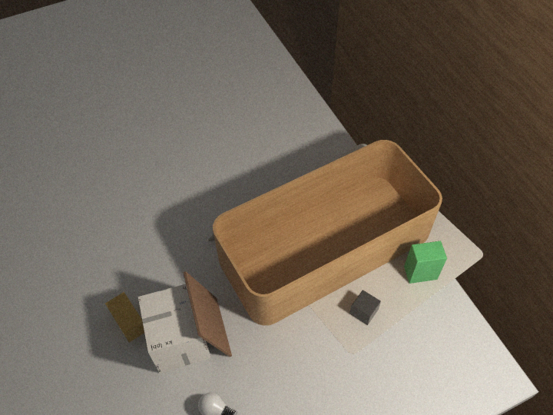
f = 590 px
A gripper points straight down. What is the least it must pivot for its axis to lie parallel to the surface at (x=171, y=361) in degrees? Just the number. 0
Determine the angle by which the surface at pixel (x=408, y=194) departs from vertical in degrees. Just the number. 0
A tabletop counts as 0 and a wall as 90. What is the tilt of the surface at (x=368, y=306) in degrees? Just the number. 0
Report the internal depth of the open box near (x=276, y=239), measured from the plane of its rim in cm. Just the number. 9.4
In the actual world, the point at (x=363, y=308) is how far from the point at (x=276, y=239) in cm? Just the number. 18.7
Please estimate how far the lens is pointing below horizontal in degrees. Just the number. 56
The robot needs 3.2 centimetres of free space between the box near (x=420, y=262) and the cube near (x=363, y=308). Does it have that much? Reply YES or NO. YES
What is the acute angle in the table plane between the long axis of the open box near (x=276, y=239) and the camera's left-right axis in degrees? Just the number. 30
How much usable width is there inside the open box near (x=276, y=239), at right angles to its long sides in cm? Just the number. 14.5
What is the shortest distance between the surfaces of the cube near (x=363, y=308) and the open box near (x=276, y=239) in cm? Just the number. 3.0
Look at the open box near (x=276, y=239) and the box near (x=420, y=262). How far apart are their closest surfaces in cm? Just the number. 1.9
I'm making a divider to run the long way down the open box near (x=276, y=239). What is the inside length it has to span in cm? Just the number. 32.0
